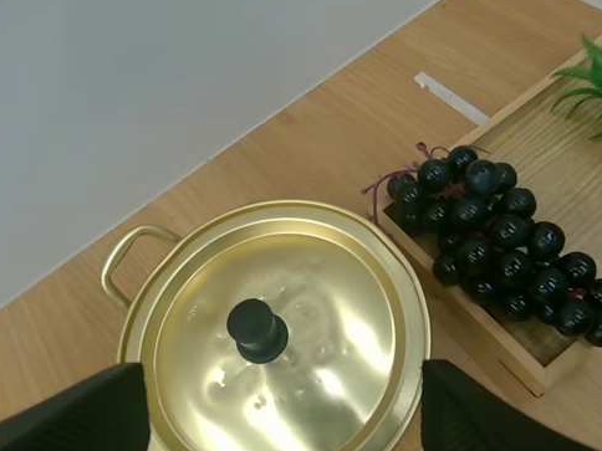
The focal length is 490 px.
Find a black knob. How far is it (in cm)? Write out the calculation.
Location: (258, 331)
Edge pixels: (233, 308), (279, 355)
Size in the image = sqrt((279 - 233)**2 + (355 - 308)**2) = 66 px
Actual size ~ 3.4 cm
Depth = focal length * actual size / size in the image = 490 * 3.4 / 66 = 25.2 cm
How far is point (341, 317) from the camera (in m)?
0.254
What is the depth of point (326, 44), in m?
0.413
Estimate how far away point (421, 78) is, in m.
0.420
